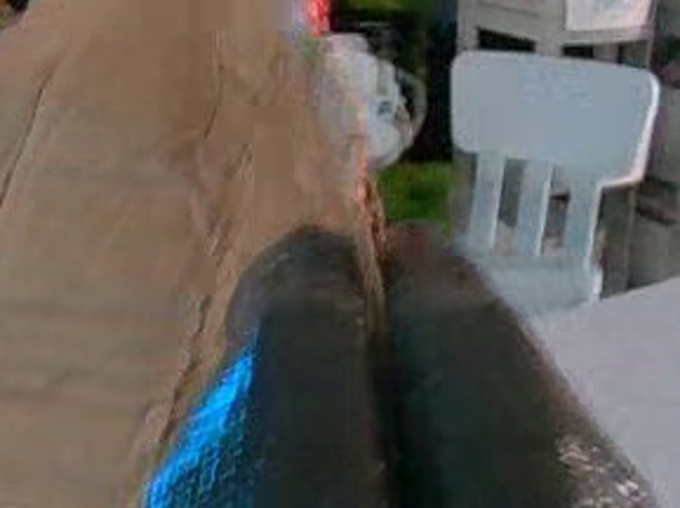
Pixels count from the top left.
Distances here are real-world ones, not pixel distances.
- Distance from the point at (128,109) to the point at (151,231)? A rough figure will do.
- 2 cm
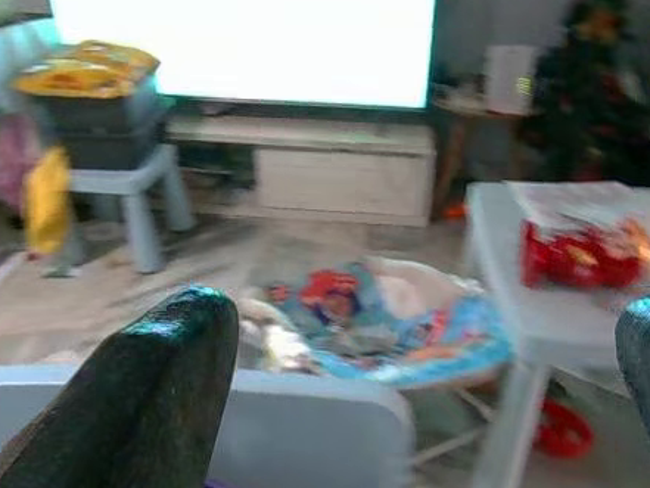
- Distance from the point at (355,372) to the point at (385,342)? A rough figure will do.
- 33 cm
